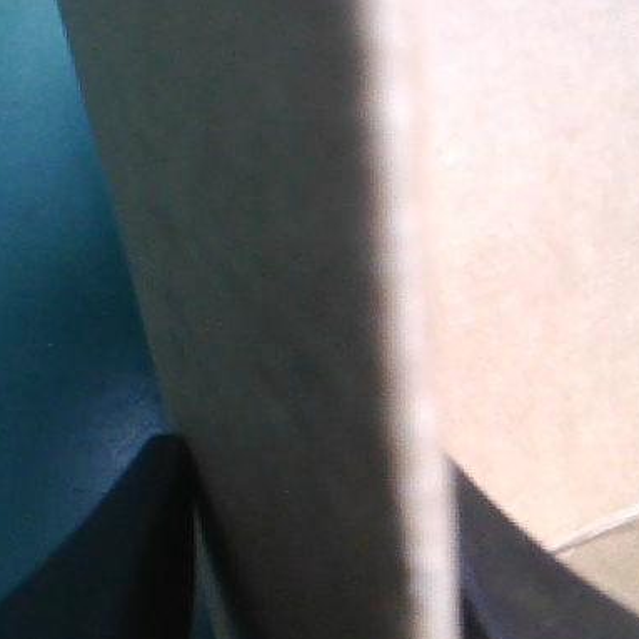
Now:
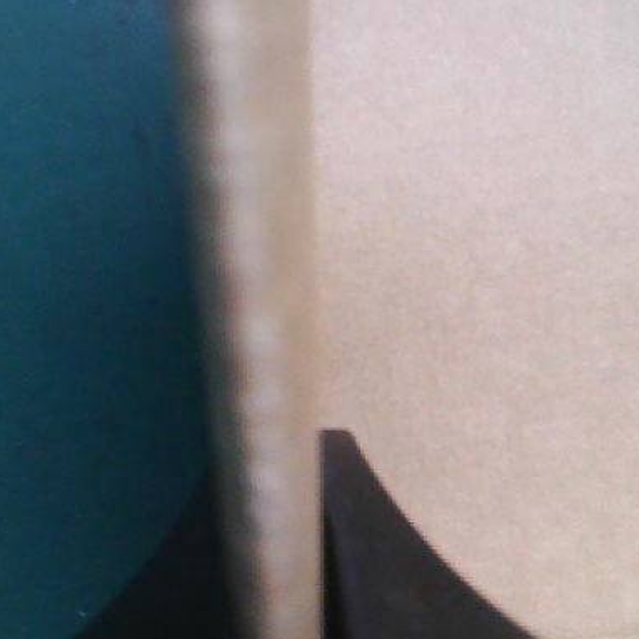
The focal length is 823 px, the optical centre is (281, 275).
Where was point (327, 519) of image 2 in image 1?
on the gripper
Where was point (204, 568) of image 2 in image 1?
on the gripper
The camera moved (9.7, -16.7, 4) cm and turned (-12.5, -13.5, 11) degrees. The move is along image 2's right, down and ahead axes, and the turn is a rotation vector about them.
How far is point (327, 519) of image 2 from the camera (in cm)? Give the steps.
In image 1: it moves with the camera, so can't triangulate
Depth ≈ 9.1 cm
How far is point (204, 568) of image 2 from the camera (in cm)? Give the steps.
In image 1: it moves with the camera, so can't triangulate
Depth ≈ 8.2 cm
